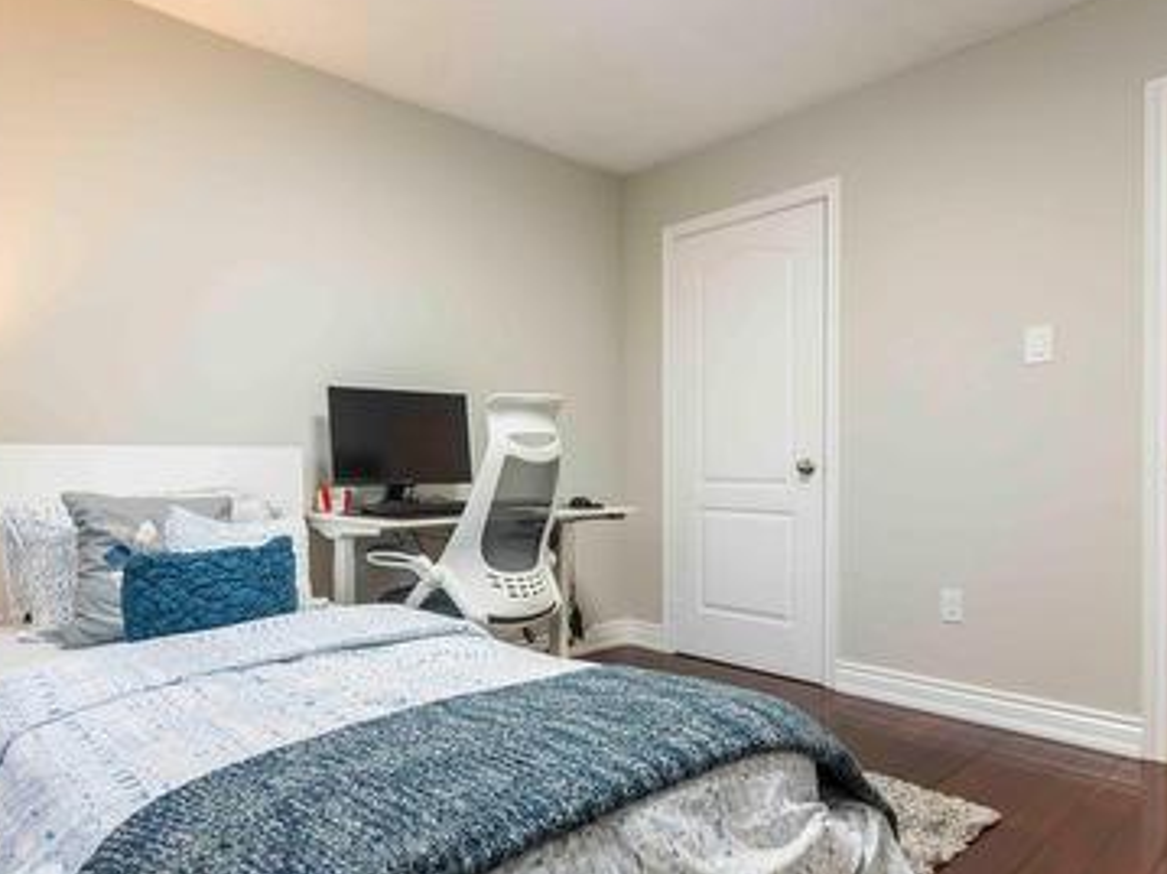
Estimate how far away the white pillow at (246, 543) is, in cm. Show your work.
Edge pixels: (167, 515), (304, 569)
Physical span ≈ 39.1 cm
Apparent span = √((304 - 167)² + (569 - 515)²) = 147 px
Focal length ≈ 830 px
Depth = focal length × physical span / apparent span = 830 × 39.1 / 147 = 220.8 cm
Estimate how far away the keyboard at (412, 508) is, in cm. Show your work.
Edge pixels: (360, 510), (464, 506)
Physical span ≈ 39.9 cm
Apparent span = √((464 - 360)² + (510 - 506)²) = 104 px
Depth = focal length × physical span / apparent span = 830 × 39.9 / 104 = 318.4 cm
